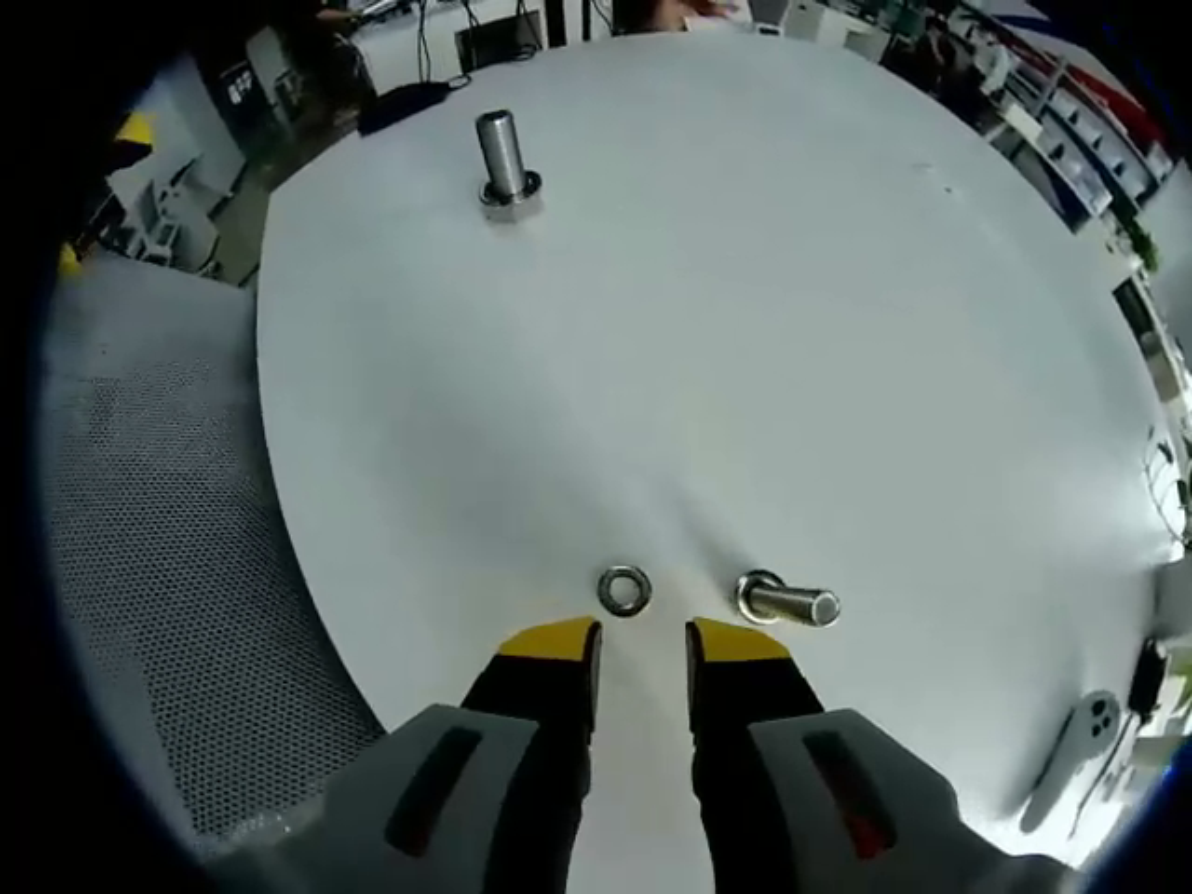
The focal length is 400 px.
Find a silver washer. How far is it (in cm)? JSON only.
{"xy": [619, 572], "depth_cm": 14.1}
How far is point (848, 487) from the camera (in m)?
0.15
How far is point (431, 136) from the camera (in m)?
0.24
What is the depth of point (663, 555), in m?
0.14
